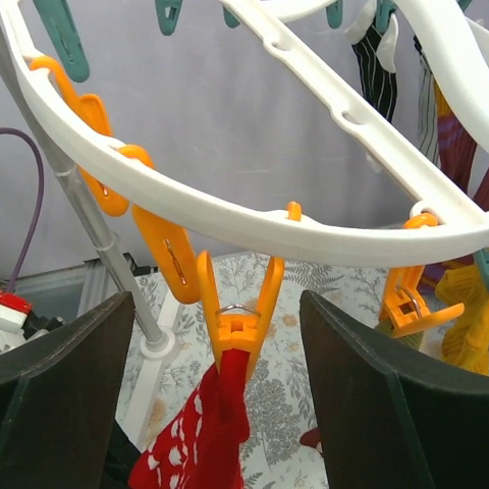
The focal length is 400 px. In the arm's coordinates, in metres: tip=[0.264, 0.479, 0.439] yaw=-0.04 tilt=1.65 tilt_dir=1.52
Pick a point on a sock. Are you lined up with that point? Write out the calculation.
Sock: pixel (183, 457)
Going straight down, the gripper lands at: (215, 300)
Error right in the picture ≈ -0.035 m
Error up in the picture ≈ -0.025 m
Picture right, in the arm's axes = (cos(yaw), sin(yaw)) = (cos(-0.04), sin(-0.04)) = (0.999, -0.040)
Picture up, in the arm's axes = (-sin(yaw), cos(yaw)) = (0.040, 0.999)
Move = error right × picture right + error up × picture up = -0.035 × (0.999, -0.040) + (-0.025) × (0.040, 0.999) = (-0.036, -0.024) m
Goal = tip + move = (0.264, 0.479) + (-0.036, -0.024) = (0.228, 0.455) m
Distance to move = √((-0.036)² + (-0.024)²) = 0.043 m
Lined up (within 0.02 m)? 0.043 ≥ 0.02, so no
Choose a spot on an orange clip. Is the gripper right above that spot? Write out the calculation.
Orange clip: pixel (403, 303)
Going straight down, the gripper lands at: (215, 300)
Error right in the picture ≈ 0.069 m
Error up in the picture ≈ 0.001 m
Picture right, in the arm's axes = (cos(yaw), sin(yaw)) = (cos(-0.04), sin(-0.04)) = (0.999, -0.040)
Picture up, in the arm's axes = (-sin(yaw), cos(yaw)) = (0.040, 0.999)
Move = error right × picture right + error up × picture up = 0.069 × (0.999, -0.040) + 0.001 × (0.040, 0.999) = (0.069, -0.002) m
Goal = tip + move = (0.264, 0.479) + (0.069, -0.002) = (0.333, 0.477) m
Distance to move = √(0.069² + (-0.002)²) = 0.069 m
Lined up (within 0.02 m)? 0.069 ≥ 0.02, so no
